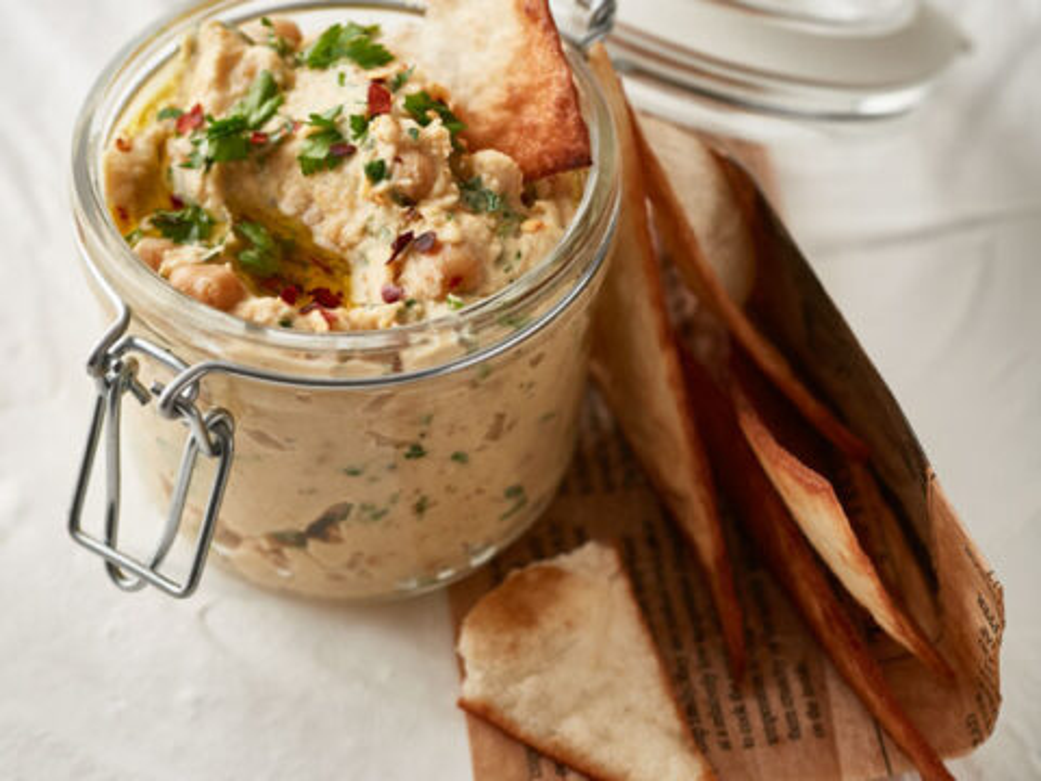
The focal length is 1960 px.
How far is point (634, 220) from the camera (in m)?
0.366
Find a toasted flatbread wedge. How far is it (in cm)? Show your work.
Location: (656, 376)
Edge pixels: (590, 55), (738, 675)
Apparent span = sqrt((738 - 590)^2 + (675 - 55)^2) = 637 px
Actual span: about 12.4 cm
Depth = focal length * actual span / apparent span = 1960 * 12.4 / 637 = 38.2 cm
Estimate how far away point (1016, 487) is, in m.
0.391
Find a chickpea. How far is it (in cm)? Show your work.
Location: (443, 272)
Edge pixels: (400, 280), (482, 265)
Apparent span = sqrt((482 - 400)^2 + (280 - 265)^2) = 83 px
Actual span: about 1.4 cm
Depth = focal length * actual span / apparent span = 1960 * 1.4 / 83 = 33.1 cm
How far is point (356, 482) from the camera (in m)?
0.344
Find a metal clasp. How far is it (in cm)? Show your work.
Location: (109, 426)
Edge pixels: (98, 276), (163, 591)
Apparent span = sqrt((163 - 98)^2 + (591 - 276)^2) = 322 px
Actual span: about 5.3 cm
Depth = focal length * actual span / apparent span = 1960 * 5.3 / 322 = 32.3 cm
